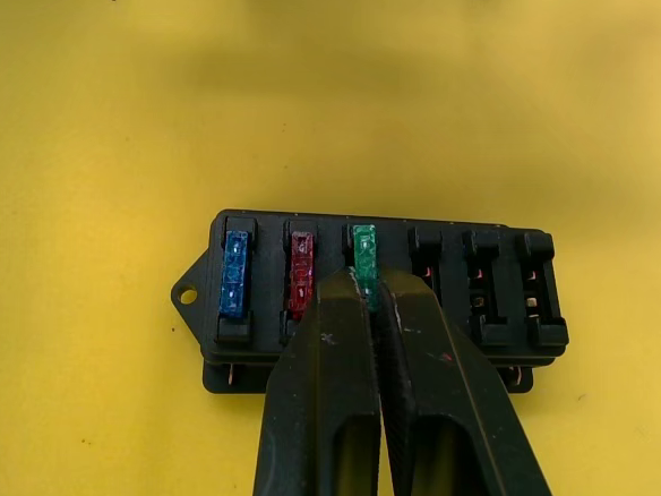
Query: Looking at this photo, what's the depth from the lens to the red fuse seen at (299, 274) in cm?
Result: about 11.3 cm
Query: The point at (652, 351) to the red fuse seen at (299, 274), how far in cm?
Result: about 11.3 cm
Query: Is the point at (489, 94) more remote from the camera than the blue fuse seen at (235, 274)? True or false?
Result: true
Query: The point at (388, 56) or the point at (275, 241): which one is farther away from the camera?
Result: the point at (388, 56)
